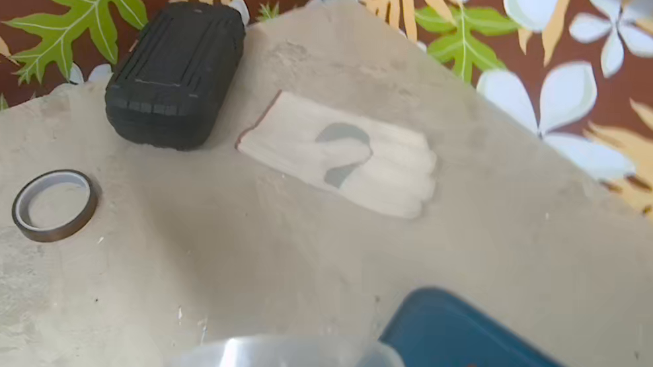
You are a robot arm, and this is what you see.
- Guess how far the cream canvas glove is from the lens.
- Looks like 0.560 m.
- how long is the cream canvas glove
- Probably 0.239 m.
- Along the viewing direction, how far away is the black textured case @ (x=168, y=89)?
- About 0.563 m from the camera.
